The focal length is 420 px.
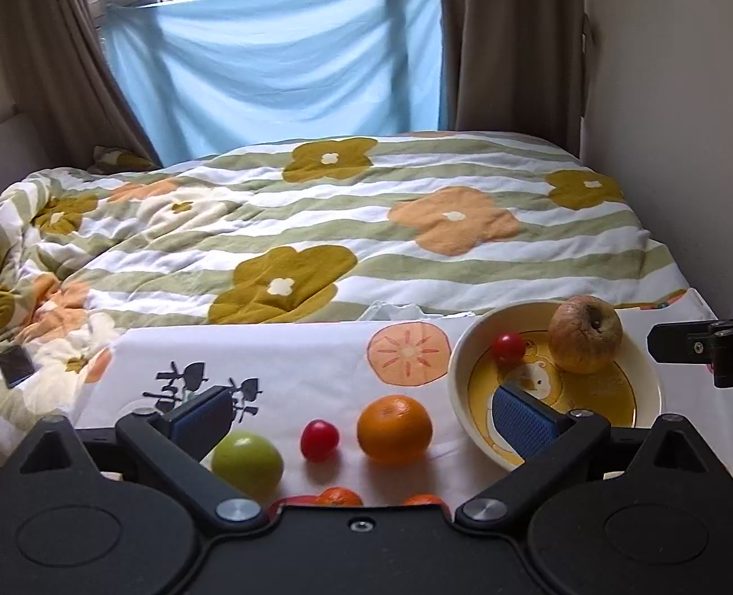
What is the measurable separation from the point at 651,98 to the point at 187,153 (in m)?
1.697

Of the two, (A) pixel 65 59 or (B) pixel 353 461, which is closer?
(B) pixel 353 461

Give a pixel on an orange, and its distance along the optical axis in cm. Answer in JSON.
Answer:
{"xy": [394, 429], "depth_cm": 29.8}

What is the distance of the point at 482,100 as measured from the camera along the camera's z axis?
1331 mm

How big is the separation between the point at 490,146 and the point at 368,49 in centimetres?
61.7

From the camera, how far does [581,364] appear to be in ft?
1.065

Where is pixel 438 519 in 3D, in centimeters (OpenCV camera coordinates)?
(1.2, 3.6, 6.1)

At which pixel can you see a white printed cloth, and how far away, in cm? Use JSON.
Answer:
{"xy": [279, 372], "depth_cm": 39.7}

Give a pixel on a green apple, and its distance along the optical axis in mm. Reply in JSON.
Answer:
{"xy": [248, 462], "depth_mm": 279}

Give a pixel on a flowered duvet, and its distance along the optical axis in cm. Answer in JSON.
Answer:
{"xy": [347, 221], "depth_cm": 92.6}

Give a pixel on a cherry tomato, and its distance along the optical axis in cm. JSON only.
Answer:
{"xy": [320, 441], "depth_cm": 31.6}

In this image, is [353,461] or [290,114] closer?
[353,461]

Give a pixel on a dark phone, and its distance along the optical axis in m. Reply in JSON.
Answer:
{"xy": [17, 367], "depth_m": 0.658}

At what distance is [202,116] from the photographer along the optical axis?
1.468m

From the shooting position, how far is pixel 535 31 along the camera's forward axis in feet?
3.788

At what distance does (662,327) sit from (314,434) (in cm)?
25.7

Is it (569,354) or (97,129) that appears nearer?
(569,354)

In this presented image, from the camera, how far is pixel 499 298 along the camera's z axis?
0.716 meters

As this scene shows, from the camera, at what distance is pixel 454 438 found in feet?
1.079

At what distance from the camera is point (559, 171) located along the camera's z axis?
42.13 inches

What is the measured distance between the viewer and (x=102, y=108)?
4.283 feet

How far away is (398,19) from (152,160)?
1130 mm

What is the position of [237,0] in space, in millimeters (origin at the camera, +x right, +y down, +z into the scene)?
(-469, -1083, 1191)
